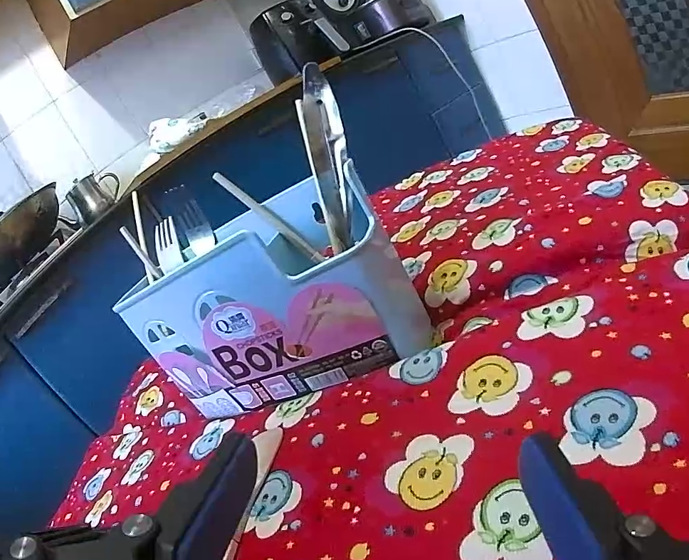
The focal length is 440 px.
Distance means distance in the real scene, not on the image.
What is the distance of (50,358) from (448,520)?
2.595 ft

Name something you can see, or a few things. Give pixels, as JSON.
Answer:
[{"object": "pale handle", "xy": [235, 542]}]

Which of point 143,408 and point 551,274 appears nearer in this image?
point 551,274

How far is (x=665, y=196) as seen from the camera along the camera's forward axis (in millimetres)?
226

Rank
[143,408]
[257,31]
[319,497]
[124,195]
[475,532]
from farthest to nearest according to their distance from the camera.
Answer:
[257,31] > [124,195] > [143,408] > [319,497] > [475,532]

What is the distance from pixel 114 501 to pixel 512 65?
1.621 metres

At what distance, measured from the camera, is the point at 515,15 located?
3.960 feet

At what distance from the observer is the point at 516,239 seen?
0.907 feet

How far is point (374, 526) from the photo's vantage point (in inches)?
6.11

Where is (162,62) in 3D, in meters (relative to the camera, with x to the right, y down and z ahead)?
(-0.621, -0.741, 1.252)

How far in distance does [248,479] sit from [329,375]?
159 mm

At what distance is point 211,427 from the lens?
0.295m

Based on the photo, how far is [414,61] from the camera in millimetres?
1230

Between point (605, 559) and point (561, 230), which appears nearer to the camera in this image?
point (605, 559)

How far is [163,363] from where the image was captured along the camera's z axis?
11.25 inches

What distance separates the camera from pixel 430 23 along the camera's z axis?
4.466 feet

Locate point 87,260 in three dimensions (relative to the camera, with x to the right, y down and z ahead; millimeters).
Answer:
(-482, -47, 718)

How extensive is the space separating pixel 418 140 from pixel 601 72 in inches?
26.16
